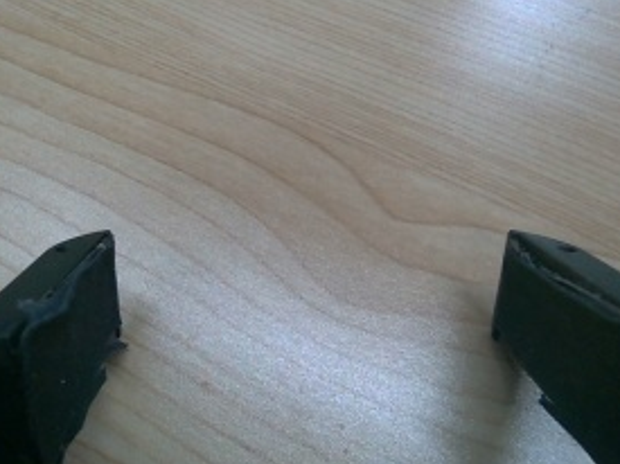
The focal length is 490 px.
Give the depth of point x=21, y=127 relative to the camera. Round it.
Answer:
approx. 5 in
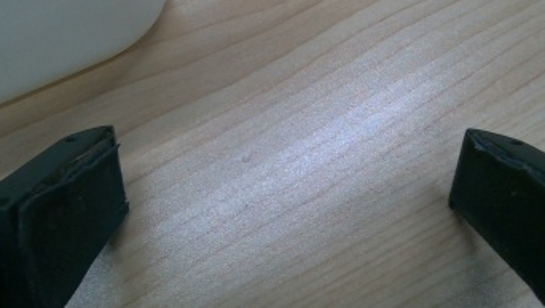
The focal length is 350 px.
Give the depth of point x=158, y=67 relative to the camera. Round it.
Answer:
approx. 4 in
